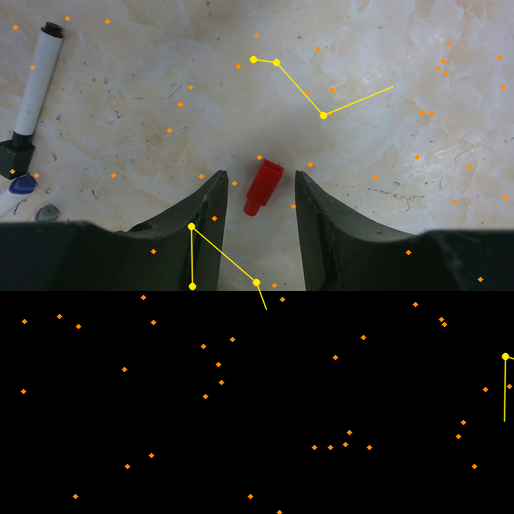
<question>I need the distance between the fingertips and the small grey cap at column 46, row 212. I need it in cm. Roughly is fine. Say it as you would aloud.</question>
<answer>Fifteen centimetres</answer>
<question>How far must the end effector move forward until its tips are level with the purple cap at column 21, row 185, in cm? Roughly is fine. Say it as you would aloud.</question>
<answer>One centimetre</answer>
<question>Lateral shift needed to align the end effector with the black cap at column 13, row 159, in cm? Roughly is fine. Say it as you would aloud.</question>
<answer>Sixteen centimetres to the left</answer>
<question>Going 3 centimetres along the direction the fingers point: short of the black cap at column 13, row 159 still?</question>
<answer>No</answer>
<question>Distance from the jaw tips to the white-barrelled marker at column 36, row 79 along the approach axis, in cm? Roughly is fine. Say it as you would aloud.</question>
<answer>Five centimetres</answer>
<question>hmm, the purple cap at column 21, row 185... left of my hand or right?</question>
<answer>Left</answer>
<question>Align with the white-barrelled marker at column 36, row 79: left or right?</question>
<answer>Left</answer>
